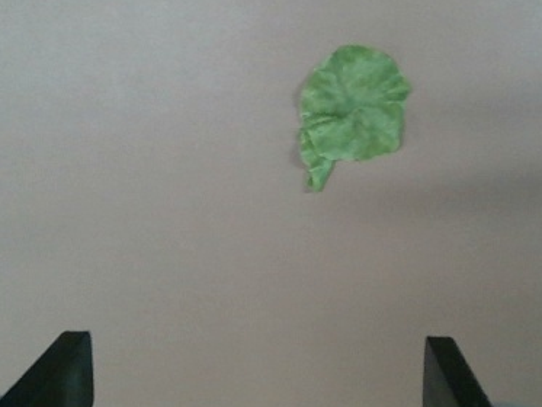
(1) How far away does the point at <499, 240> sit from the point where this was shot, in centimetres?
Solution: Along the camera's viewing axis, the point at <499, 240> is 57.1 centimetres out.
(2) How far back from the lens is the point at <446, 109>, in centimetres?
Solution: The point at <446, 109> appears at a camera distance of 54.4 centimetres.
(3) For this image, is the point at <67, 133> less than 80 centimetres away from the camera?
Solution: Yes.
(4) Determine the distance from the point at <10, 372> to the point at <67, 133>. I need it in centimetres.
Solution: The point at <67, 133> lies at a distance from the point at <10, 372> of about 27.9 centimetres.
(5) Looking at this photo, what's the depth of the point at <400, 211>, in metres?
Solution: The point at <400, 211> appears at a camera distance of 0.572 metres.
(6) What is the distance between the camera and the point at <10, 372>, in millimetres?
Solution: Seen from the camera, the point at <10, 372> lies at a depth of 650 millimetres.
